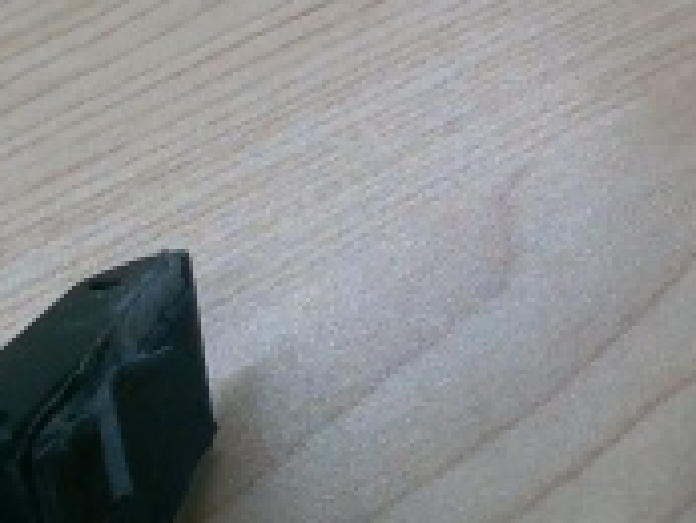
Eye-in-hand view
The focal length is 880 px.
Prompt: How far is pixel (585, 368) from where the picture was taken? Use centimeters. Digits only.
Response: 11

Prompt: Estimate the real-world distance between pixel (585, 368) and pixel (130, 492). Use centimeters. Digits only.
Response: 6

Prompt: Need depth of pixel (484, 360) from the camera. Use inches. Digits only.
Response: 4

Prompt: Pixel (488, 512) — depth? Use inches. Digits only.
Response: 4

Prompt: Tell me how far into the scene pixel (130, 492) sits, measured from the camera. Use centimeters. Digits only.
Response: 8

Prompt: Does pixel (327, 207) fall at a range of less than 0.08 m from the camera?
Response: No.

